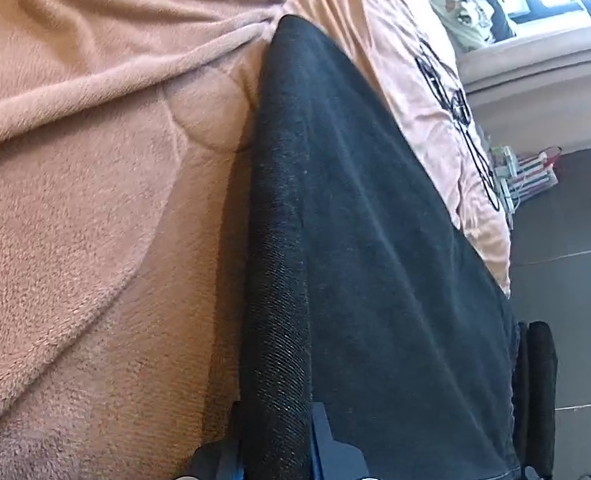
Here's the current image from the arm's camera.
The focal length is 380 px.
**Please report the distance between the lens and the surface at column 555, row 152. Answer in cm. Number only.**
157.2

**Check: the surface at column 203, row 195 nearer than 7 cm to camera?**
No

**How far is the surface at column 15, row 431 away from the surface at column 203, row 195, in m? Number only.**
0.105

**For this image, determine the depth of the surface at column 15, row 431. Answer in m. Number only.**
0.066

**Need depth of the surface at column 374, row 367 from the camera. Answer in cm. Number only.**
17.2

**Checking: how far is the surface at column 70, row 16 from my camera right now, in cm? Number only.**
11.2

